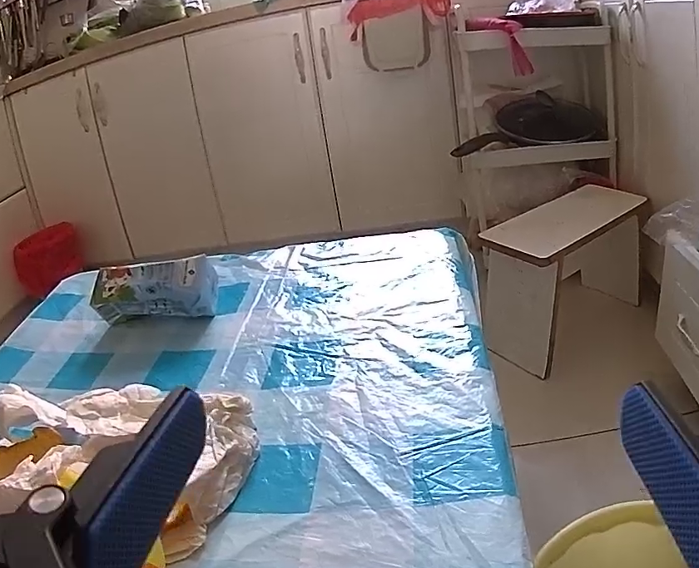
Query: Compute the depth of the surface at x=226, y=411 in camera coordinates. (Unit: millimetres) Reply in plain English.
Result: The surface at x=226, y=411 sits 309 mm from the camera.
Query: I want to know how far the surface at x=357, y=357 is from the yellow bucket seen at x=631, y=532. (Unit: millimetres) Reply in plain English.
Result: Between the surface at x=357, y=357 and the yellow bucket seen at x=631, y=532, the distance is 301 mm.
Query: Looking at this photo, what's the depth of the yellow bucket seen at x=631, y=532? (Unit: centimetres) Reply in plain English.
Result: The camera sees the yellow bucket seen at x=631, y=532 at a depth of 37.6 cm.
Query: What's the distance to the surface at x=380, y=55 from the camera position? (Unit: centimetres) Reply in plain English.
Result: The surface at x=380, y=55 lies at roughly 117.4 cm from the camera.
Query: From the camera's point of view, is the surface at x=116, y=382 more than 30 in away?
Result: nope
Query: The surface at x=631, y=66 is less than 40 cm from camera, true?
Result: nope
